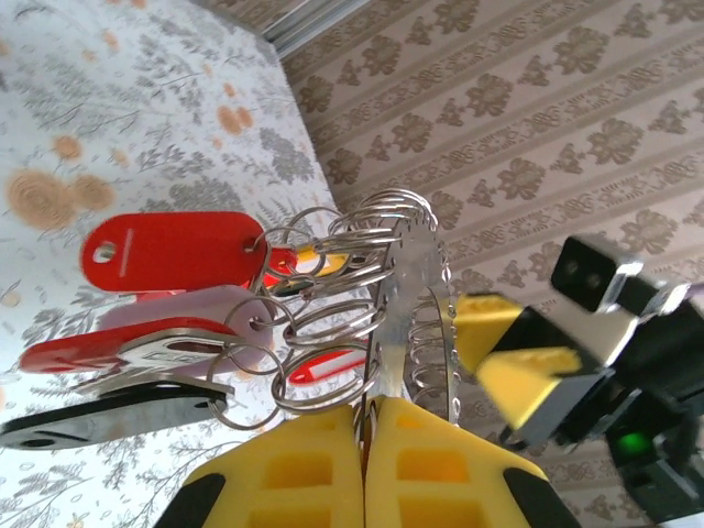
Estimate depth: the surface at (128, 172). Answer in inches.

Close to 15.1 in.

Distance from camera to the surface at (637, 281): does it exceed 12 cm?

yes

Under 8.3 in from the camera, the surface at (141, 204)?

no

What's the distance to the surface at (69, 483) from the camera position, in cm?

That's 26.5 cm.

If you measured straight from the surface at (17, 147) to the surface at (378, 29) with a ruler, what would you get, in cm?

Estimated: 59.3 cm.

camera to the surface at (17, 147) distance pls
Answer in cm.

That's 30.4 cm.

